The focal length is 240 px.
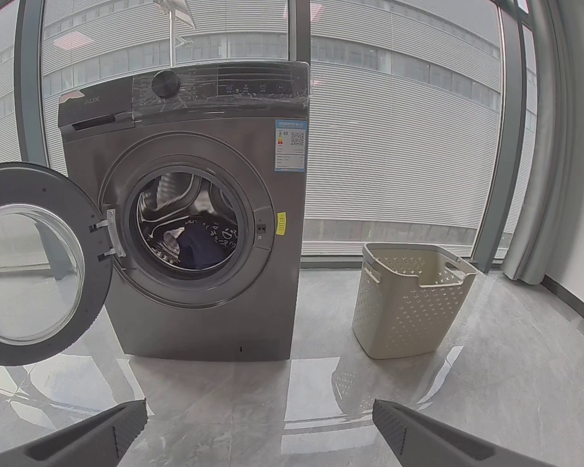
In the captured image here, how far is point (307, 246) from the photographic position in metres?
1.443

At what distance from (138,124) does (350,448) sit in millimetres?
921

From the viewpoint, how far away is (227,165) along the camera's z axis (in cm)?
52.1

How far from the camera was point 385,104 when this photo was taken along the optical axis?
121.9cm

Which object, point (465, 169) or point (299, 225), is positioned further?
point (465, 169)

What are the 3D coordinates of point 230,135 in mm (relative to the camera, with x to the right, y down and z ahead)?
(-124, -211, 494)

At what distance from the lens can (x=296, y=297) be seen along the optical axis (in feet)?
2.123

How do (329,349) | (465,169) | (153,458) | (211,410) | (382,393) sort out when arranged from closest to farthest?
1. (153,458)
2. (211,410)
3. (382,393)
4. (329,349)
5. (465,169)

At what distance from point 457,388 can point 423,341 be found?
0.684ft

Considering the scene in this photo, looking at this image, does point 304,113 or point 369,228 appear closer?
point 304,113

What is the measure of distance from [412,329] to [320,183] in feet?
2.770

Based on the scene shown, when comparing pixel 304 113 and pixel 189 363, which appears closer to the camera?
pixel 304 113

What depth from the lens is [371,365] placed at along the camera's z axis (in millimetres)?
747

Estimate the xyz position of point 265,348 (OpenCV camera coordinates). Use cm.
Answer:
(-7.6, 36.0, 70.0)

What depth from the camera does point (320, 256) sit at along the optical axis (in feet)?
4.850

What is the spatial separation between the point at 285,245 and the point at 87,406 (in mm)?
758

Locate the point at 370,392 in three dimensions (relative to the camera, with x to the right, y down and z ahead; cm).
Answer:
(25.9, 47.6, 63.7)

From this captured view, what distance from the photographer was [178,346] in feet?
2.151

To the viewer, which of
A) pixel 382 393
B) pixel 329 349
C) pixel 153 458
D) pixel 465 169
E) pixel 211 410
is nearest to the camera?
pixel 153 458

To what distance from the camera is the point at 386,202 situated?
1.425 metres

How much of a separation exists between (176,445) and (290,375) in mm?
401

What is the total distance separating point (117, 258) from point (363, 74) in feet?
4.412

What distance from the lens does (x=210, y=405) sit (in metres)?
0.541
